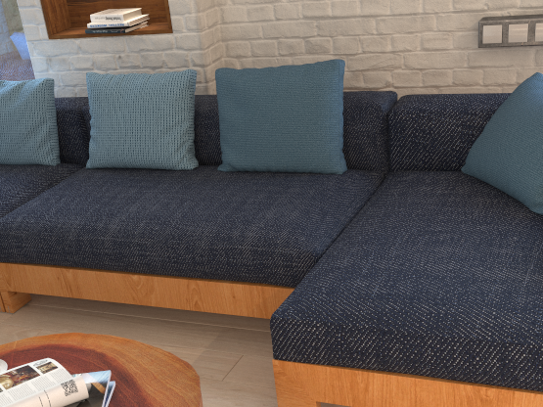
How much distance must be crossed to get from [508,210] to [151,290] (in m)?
1.29

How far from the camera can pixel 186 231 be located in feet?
10.0

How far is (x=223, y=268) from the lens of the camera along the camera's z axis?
9.73ft

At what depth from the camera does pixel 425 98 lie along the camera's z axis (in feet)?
11.2

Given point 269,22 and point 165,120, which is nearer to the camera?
point 165,120

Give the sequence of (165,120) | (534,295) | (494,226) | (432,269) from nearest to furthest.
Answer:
(534,295) < (432,269) < (494,226) < (165,120)

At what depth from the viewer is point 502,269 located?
2.46m

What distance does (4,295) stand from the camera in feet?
11.5

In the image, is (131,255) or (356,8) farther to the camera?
(356,8)

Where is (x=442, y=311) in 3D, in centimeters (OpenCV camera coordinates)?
(46, 29, 231)

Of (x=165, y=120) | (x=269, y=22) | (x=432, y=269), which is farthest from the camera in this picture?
(x=269, y=22)

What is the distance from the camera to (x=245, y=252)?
2.93m

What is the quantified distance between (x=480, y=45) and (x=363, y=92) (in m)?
0.49

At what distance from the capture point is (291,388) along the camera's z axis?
2497 millimetres

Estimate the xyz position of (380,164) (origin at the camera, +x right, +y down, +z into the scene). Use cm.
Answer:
(43, -15, 349)

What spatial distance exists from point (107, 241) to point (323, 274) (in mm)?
950

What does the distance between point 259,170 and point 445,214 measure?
2.90 ft

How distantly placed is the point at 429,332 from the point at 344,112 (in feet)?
4.58

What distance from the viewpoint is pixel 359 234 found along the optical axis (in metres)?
2.84

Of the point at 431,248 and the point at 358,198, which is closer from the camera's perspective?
the point at 431,248

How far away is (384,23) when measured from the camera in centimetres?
375

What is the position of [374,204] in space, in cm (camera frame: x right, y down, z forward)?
(37, 1, 311)

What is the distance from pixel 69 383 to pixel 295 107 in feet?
5.80
